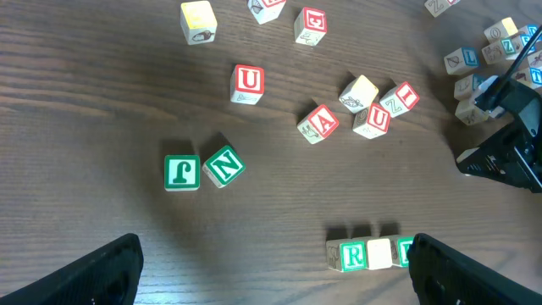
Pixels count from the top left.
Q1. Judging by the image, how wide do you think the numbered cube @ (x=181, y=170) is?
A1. I'd estimate 3.0 centimeters.

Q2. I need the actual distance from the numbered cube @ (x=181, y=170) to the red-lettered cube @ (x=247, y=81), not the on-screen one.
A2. Looks like 11.2 centimeters.

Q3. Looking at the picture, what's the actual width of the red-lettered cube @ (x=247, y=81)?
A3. Approximately 3.4 centimeters.

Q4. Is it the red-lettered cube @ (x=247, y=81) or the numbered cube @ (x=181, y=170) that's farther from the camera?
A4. The farther one is the red-lettered cube.

